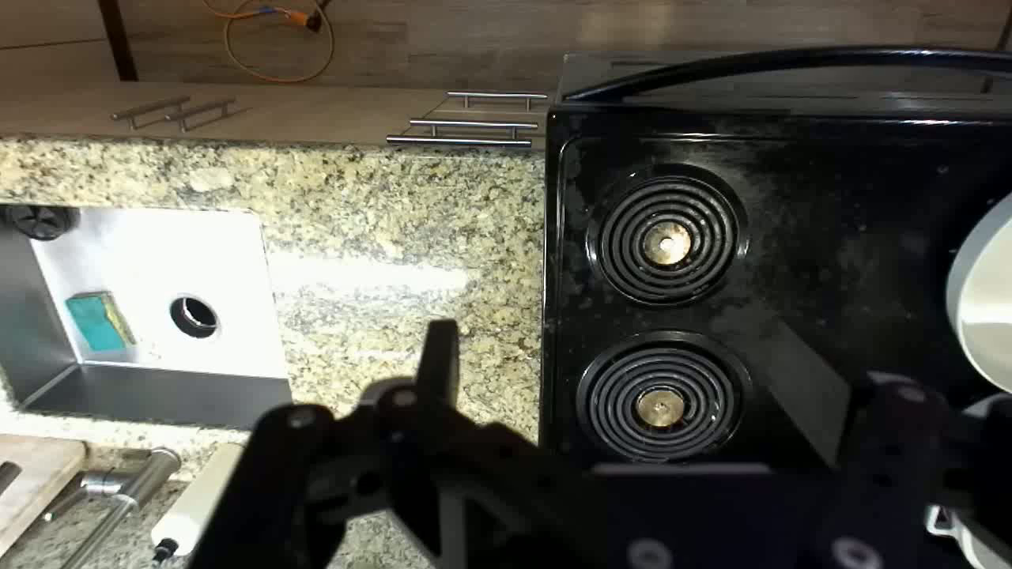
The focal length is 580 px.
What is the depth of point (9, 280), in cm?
96.7
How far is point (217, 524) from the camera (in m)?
0.08
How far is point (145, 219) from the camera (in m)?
0.96
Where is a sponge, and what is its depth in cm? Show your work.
Location: (100, 321)
Edge pixels: (86, 293), (114, 349)
Size in pixels = sqrt((114 - 86)^2 + (349 - 293)^2) = 63 px
Physical size ≈ 11.4 cm
Distance = focal length * physical size / size in pixels = 580 * 11.4 / 63 = 105.0 cm
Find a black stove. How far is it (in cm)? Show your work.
Location: (764, 208)
Edge pixels: (545, 258), (948, 268)
Size in pixels = sqrt((948 - 545)^2 + (268 - 258)^2) = 403 px
Physical size ≈ 46.4 cm
Distance = focal length * physical size / size in pixels = 580 * 46.4 / 403 = 66.8 cm
